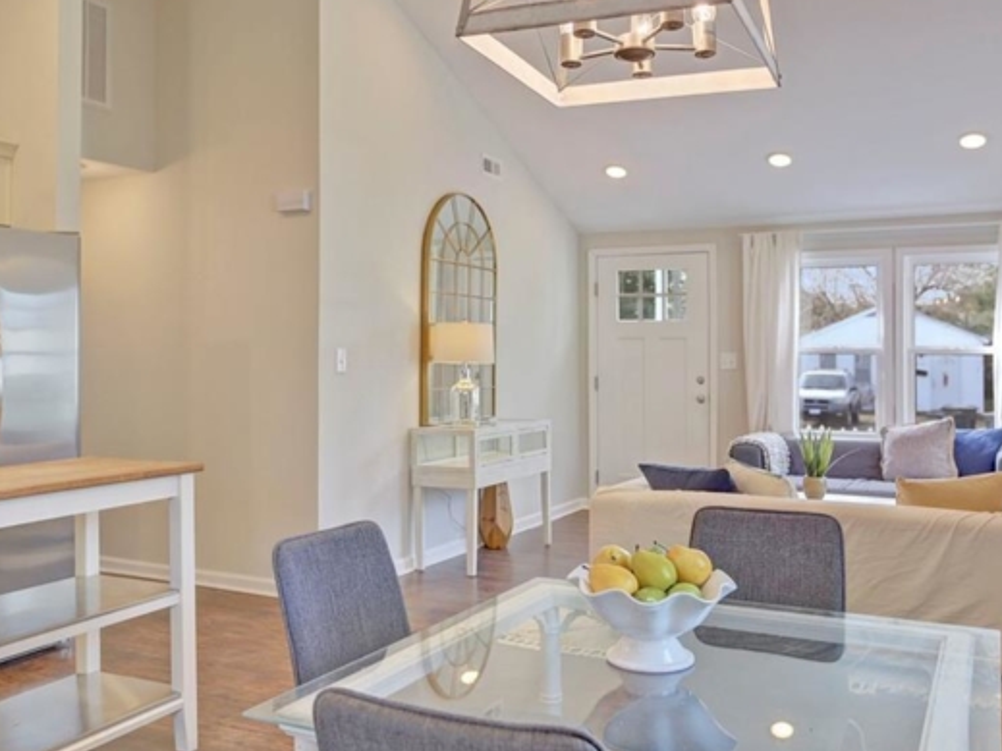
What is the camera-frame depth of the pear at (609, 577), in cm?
167.6
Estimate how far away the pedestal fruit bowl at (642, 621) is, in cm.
170.7
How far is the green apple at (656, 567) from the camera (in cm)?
168.6
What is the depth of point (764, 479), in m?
3.877
